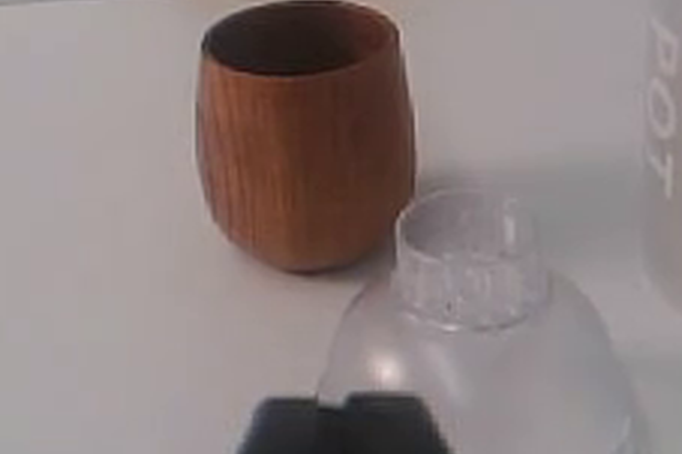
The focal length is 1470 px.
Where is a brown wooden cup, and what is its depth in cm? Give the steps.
Position in the image: (307, 163)
Opposite edges: (196, 135), (413, 135)
Size in the image = 413 − 196 = 217 px
Actual size ≈ 7.2 cm
Distance from the camera = focal length × actual size / size in the image = 1470 × 7.2 / 217 = 48.8 cm
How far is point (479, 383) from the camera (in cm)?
34.7
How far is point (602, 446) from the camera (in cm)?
37.7
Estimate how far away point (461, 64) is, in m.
0.635
